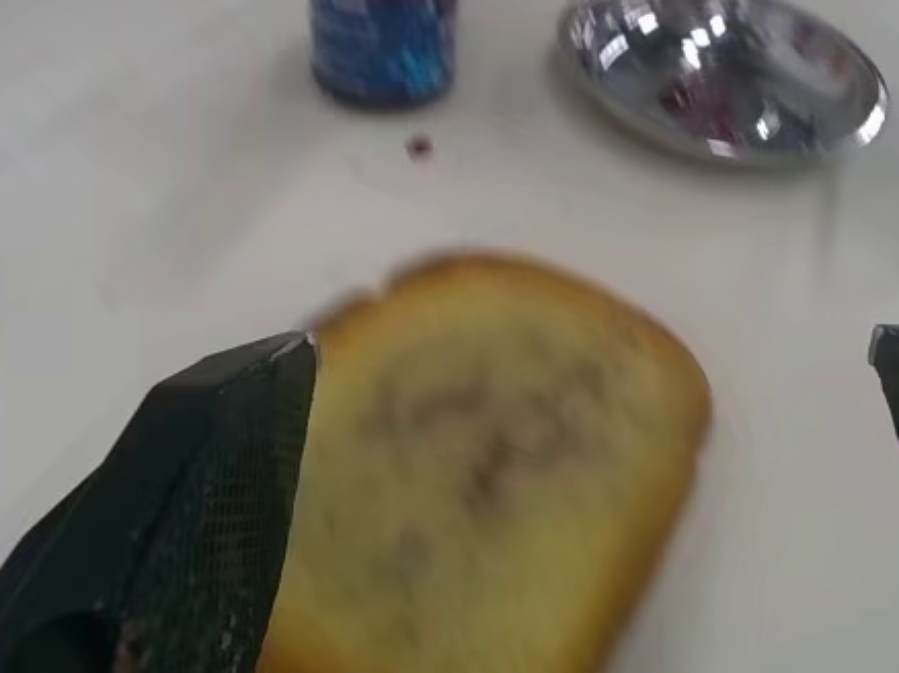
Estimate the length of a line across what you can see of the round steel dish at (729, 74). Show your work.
Actual span ≈ 14.0 cm
Opposite edges: (559, 32), (885, 114)
Apparent span = √((885 − 559)² + (114 − 32)²) = 336 px
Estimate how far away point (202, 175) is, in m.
0.283
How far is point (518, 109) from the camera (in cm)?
33.9
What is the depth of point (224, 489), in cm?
7.2
